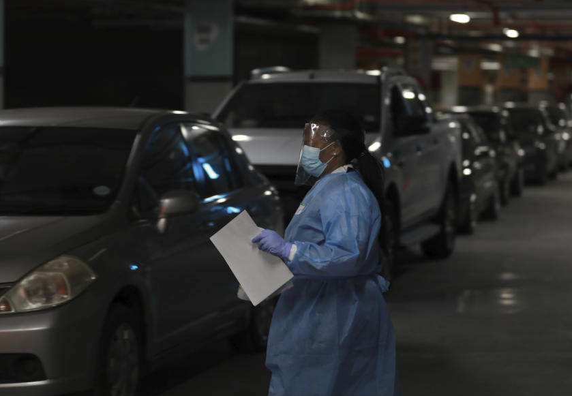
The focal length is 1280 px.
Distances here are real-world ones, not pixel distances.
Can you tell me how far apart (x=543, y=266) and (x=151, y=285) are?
813 cm

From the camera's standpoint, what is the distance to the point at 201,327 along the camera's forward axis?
7.60 meters

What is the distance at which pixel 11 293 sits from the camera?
5.95m

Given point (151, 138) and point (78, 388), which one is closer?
point (78, 388)

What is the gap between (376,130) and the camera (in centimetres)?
1237

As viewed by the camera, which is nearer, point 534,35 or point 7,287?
point 7,287

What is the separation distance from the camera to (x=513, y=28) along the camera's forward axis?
46.3 m

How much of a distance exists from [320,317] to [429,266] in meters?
9.47

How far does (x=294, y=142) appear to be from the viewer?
12.1 meters

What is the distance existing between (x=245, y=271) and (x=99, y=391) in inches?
69.3

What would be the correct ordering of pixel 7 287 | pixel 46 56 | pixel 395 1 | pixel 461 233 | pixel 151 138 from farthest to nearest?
pixel 46 56 → pixel 395 1 → pixel 461 233 → pixel 151 138 → pixel 7 287

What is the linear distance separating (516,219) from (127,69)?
33.0 metres

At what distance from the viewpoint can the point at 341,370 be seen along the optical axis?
4.86 metres

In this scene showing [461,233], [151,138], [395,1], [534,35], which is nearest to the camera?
[151,138]

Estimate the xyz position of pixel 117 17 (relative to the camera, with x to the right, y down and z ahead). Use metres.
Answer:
(-5.28, -5.66, 39.99)

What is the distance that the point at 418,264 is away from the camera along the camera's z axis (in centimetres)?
1431

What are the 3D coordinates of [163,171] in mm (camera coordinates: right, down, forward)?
(-721, -156, 7508)

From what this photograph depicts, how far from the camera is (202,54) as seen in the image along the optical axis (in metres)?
27.8

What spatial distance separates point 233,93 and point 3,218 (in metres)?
7.13

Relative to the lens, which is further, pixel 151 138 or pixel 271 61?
pixel 271 61

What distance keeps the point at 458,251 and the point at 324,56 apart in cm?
2148

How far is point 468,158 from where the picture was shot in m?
17.5

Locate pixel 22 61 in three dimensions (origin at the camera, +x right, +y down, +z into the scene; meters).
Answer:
(-10.68, -5.53, 51.77)
